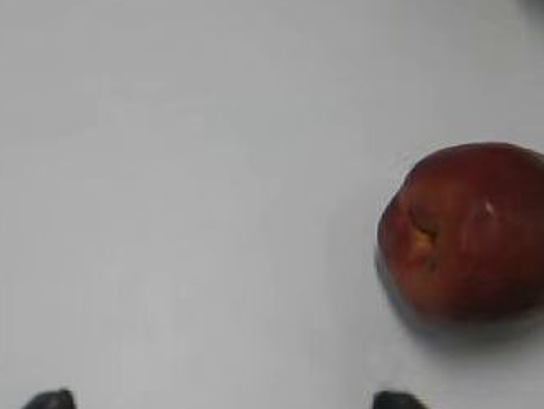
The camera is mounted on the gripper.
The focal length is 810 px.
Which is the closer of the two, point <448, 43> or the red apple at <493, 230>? The red apple at <493, 230>.
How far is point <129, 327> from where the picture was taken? 0.343 metres.
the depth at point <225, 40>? 0.409 metres.
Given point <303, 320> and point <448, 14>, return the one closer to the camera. Point <303, 320>.
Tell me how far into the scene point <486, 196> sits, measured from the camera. 0.308 metres.
